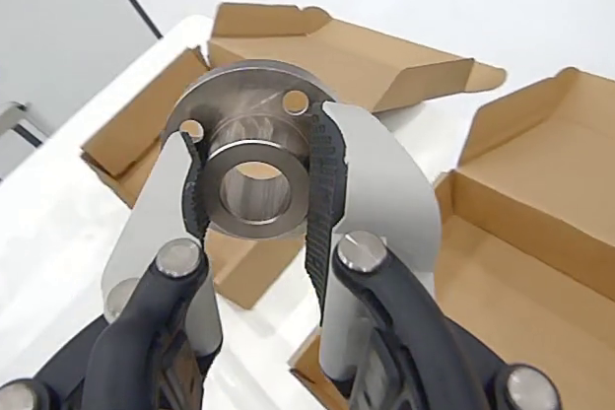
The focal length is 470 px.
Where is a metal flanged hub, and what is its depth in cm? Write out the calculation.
Location: (247, 116)
Edge pixels: (222, 232), (260, 61)
Size in the image = √((260 - 222)² + (232 - 61)²) = 175 px
Physical size ≈ 5.1 cm
Distance from the camera = focal length × physical size / size in the image = 470 × 5.1 / 175 = 13.7 cm
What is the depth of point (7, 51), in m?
0.922
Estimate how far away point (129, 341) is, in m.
0.074
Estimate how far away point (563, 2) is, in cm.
150.1
